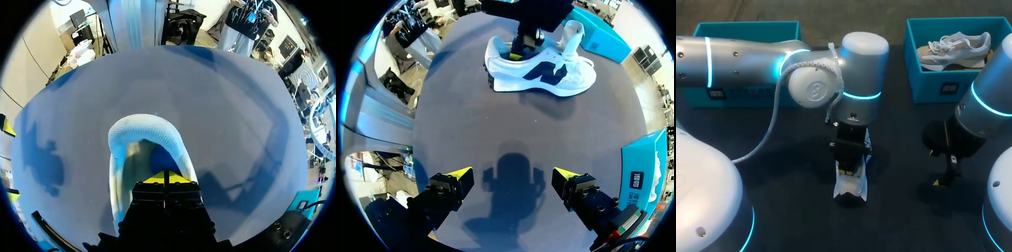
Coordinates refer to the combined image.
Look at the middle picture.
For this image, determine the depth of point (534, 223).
Roughly 190 mm.
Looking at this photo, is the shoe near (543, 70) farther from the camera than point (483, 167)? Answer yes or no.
No.
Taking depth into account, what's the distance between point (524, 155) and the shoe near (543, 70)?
Roughly 177 mm.
